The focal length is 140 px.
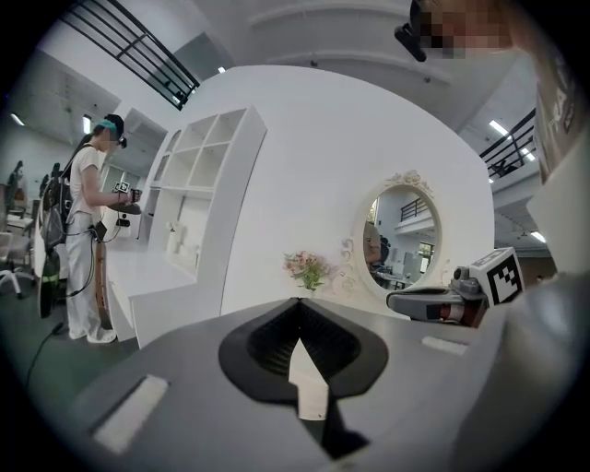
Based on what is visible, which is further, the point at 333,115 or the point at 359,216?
the point at 333,115

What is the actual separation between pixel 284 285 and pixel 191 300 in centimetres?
52.7

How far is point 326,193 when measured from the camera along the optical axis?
0.765 metres

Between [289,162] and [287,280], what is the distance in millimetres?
729

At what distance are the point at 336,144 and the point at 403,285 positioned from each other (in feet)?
3.018

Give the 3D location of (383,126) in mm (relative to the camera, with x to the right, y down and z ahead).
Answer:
(585, -723, 713)

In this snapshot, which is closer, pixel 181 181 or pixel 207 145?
pixel 207 145

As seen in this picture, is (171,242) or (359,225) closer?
(359,225)

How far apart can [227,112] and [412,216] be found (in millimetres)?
1366

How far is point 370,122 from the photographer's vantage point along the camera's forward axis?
2.416ft

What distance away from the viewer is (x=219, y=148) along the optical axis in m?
0.745

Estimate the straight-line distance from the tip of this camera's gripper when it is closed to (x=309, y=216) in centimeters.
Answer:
68.6

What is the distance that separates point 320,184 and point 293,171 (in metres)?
0.195

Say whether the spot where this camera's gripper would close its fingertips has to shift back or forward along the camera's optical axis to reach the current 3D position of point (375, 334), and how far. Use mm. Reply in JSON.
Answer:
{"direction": "back", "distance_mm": 61}

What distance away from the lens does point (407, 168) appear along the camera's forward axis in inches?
26.20

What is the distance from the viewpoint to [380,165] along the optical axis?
0.706 metres

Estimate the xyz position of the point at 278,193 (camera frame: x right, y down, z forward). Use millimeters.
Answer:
(-108, -248, 833)

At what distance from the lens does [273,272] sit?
792mm

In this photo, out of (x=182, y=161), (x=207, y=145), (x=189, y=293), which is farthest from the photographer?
(x=182, y=161)

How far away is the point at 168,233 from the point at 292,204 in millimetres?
1027

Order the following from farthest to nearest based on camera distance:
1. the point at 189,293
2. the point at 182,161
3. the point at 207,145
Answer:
the point at 182,161
the point at 207,145
the point at 189,293

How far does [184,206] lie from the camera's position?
103.0cm

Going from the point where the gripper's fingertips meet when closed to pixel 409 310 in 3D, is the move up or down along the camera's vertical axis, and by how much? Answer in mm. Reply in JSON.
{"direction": "down", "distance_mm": 49}

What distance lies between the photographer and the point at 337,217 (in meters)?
0.740

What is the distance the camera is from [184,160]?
891 mm

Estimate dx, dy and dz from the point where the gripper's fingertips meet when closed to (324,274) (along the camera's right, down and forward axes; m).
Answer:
(0.133, 0.149, 0.554)

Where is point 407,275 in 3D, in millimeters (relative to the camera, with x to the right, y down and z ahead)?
(597, 227, 620)
